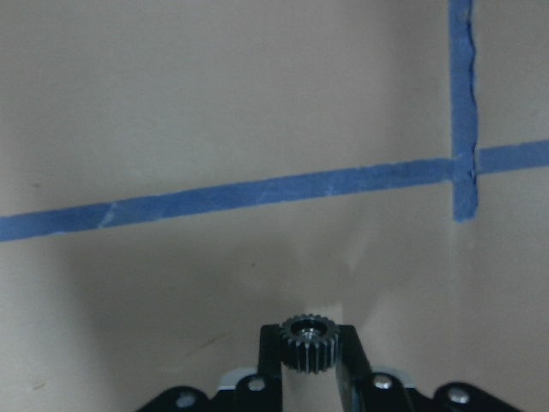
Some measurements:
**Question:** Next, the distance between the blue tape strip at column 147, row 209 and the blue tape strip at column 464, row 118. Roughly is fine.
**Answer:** Roughly 13 cm

